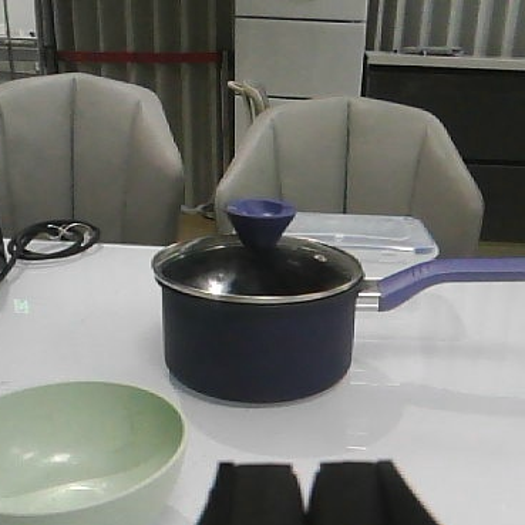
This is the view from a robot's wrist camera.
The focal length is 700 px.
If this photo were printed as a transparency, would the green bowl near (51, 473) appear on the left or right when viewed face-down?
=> right
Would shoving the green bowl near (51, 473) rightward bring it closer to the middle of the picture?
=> yes
